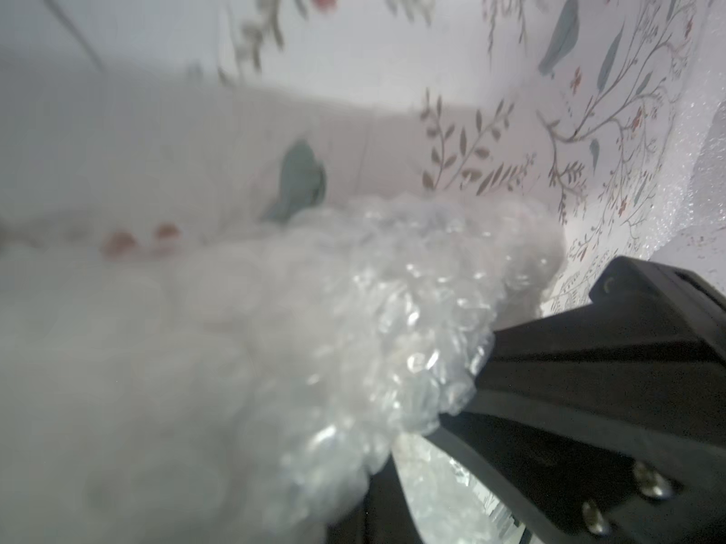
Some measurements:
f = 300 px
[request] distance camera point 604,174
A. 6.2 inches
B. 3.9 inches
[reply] A. 6.2 inches
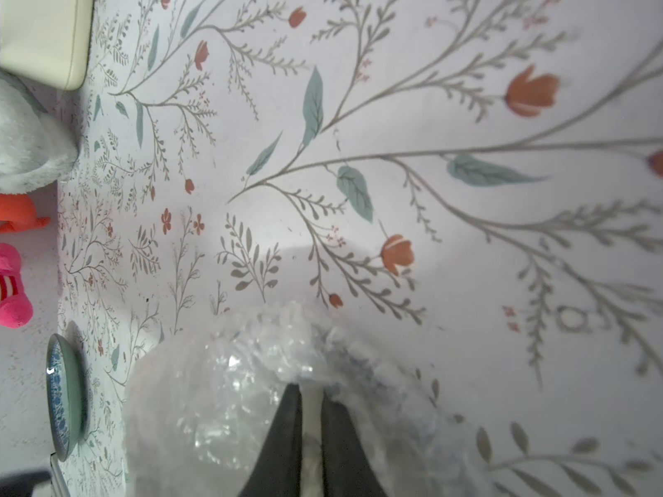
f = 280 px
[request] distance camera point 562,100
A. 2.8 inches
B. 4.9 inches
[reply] A. 2.8 inches
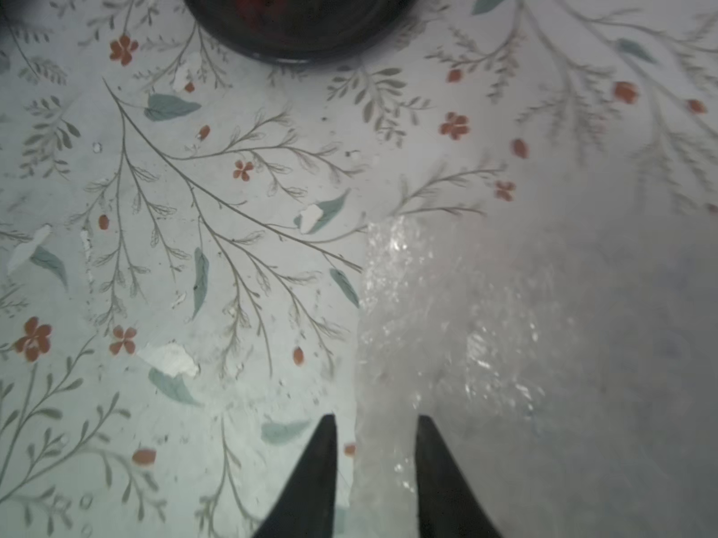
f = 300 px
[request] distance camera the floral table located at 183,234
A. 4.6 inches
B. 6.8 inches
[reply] B. 6.8 inches
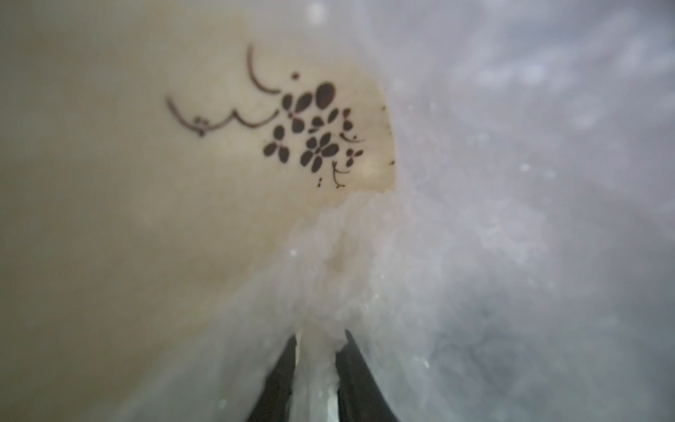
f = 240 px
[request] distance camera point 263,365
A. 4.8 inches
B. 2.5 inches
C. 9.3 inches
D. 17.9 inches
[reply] B. 2.5 inches
